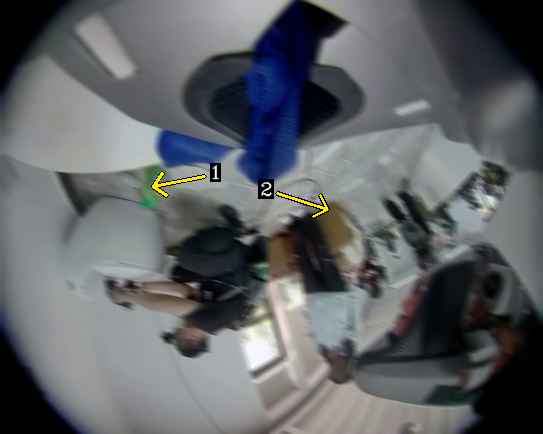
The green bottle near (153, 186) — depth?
~456 mm.
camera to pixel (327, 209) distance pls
~1291 mm.
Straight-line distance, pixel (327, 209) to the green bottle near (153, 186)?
~1412 mm.
